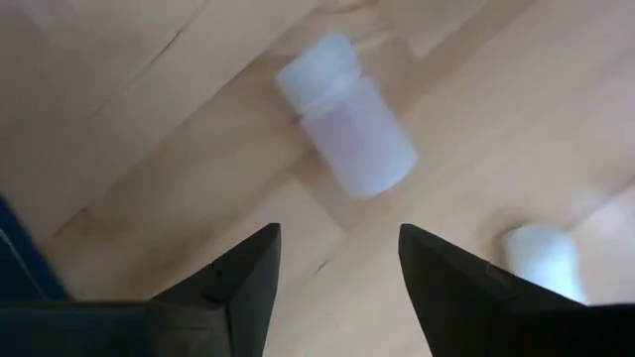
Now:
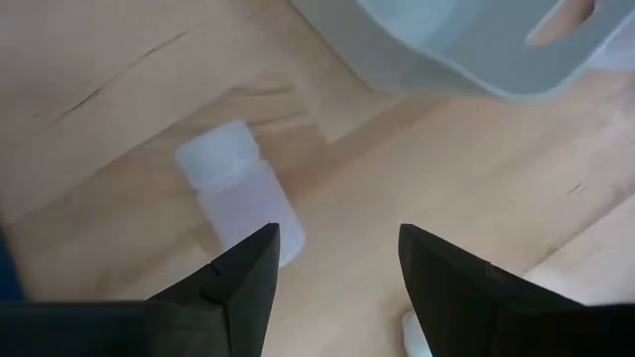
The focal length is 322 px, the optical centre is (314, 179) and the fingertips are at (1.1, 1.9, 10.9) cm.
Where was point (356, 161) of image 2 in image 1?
[451, 72]
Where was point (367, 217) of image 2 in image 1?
[468, 132]
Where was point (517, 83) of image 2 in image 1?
out of view
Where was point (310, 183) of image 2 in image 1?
[410, 99]
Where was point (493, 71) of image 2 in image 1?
out of view
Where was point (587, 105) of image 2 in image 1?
out of view
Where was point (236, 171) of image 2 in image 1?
[339, 90]
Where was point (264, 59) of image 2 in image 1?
out of view
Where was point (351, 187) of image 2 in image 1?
[449, 102]
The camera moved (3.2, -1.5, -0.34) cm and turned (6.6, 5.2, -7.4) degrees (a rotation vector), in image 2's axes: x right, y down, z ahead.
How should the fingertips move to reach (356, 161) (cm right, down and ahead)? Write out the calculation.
Same point in image 1: (451, 72)
Lens distortion: small
Corrected for the turn = (451, 72) rotated by (-6.6, -5.2, 7.4) degrees = (424, 130)
Disparity in x = 424 - 356 = 68 px
Pixels from centre = 424 - 314 = 110 px
Depth = (focal length × move right - pixels from centre × move ahead) / disparity = (322 × 3.2 - 110 × (-0.34)) / 68 = (1030.4 - (-37.4)) / 68 = 1067.8 / 68 = 15.7 cm
Right of the camera = (x - centre x) × depth / focal length = (356 - 314) × 15.7 / 322 = 2.0 cm
Down from the camera = (y - centre y) × depth / focal length = (161 - 179) × 15.7 / 322 = -0.9 cm
Offset = (right, down, depth) - fingertips = (2.0, -0.9, 15.7) - (1.1, 1.9, 10.9) = (0.9, -2.8, 4.8) cm
Is that point where the fingertips would close? no
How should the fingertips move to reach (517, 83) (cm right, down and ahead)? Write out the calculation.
Same point in image 1: out of view, so can't triangulate
Depth ≈ 9.7 cm
Right of the camera = (x - centre x) × depth / focal length = (517 - 314) × 9.7 / 322 = 6.1 cm
Down from the camera = (y - centre y) × depth / focal length = (83 - 179) × 9.7 / 322 = -2.9 cm
Offset = (right, down, depth) - fingertips = (6.1, -2.9, 9.7) - (1.1, 1.9, 10.9) = (5.0, -4.8, -1.2) cm
Is that point where the fingertips would close? no
